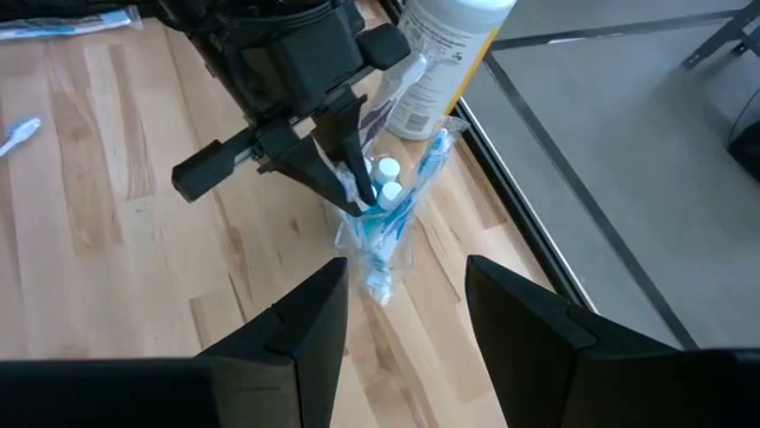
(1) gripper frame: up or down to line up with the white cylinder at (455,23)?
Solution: up
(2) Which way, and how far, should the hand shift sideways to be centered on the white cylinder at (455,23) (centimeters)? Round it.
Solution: right by 7 centimetres
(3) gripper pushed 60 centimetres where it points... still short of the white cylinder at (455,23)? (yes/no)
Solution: no
